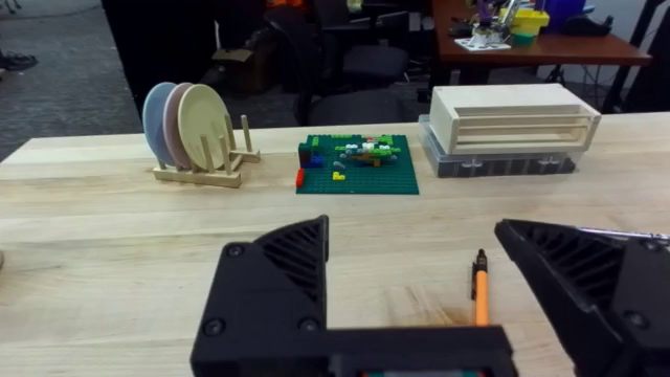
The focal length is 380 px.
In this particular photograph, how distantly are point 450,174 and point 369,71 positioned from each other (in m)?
1.673

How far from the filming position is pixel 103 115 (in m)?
2.591

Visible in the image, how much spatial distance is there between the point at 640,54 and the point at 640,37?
742mm

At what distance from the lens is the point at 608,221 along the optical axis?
0.444 metres

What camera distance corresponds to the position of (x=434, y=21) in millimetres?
1802

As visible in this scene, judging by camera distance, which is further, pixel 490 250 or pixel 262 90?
pixel 262 90

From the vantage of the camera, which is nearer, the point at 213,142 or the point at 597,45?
the point at 213,142

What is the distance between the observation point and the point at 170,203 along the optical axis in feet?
1.640

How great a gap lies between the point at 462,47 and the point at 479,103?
1097mm

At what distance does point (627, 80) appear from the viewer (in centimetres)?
255.6

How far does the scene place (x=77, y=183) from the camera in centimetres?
54.9

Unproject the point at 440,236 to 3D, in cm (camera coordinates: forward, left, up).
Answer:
(43.1, -12.2, -4.9)

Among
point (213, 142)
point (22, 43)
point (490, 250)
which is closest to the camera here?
point (490, 250)

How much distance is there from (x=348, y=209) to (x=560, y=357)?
0.850ft

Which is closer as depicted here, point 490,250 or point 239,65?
point 490,250

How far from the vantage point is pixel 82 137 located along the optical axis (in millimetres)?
669

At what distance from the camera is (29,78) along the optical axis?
3.227 m

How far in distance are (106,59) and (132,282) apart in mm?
3994

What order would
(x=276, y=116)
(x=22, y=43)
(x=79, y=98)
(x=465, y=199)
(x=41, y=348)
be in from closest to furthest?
(x=41, y=348) < (x=465, y=199) < (x=276, y=116) < (x=79, y=98) < (x=22, y=43)

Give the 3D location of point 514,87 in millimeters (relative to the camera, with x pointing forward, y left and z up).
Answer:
(548, -262, 151)

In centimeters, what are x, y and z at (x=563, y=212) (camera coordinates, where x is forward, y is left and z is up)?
(45.8, -27.8, -2.3)

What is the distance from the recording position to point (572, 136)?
50.0 centimetres

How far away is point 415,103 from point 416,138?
2.145m
